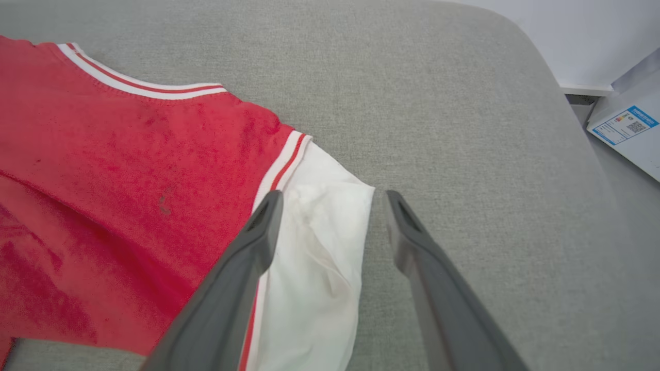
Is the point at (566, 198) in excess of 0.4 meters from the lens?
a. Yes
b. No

b

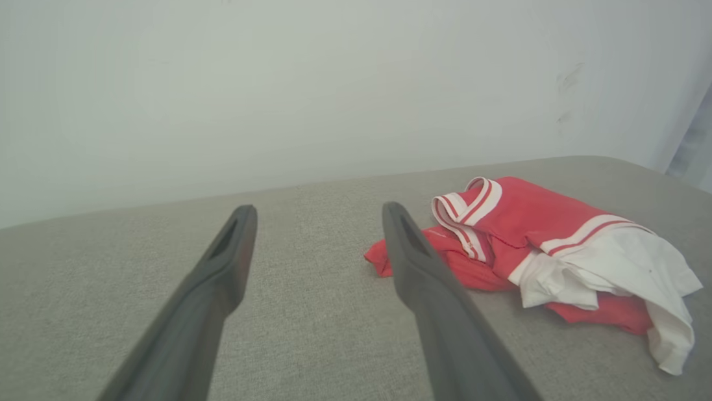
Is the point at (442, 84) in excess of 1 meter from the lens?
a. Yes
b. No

b

